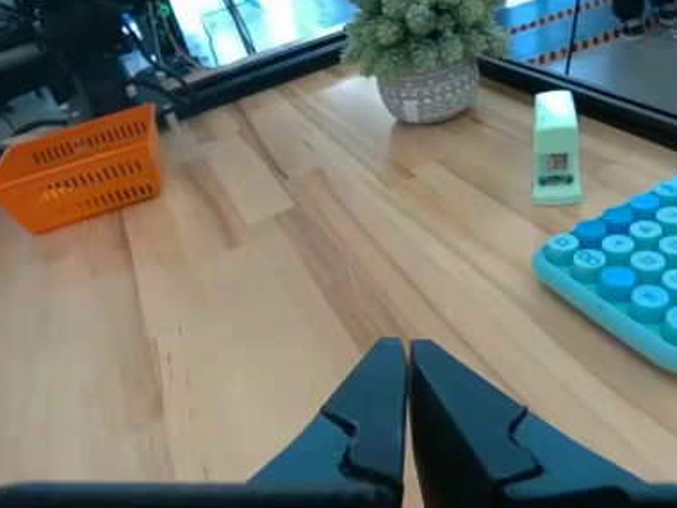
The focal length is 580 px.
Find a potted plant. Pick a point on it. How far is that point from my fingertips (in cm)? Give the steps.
Where the fingertips would meet: at (412, 362), depth ~ 10.9 cm
Potted plant: at (424, 29), depth ~ 46.2 cm
Forward = object depth - fingertip depth = 46.2 - 10.9 = 35.3 cm
Right of the fingertips ~ 4.4 cm
Down from the fingertips ~ -20.7 cm
Straight-line distance = sqrt(forward**2 + right**2 + down**2) = sqrt(35.3**2 + 4.4**2 + (-20.7)**2) = 41.2 cm
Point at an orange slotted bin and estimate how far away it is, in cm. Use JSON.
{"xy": [72, 175], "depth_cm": 50.4}
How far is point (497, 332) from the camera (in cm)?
31.1
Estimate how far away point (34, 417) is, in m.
0.334
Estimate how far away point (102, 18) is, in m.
0.612
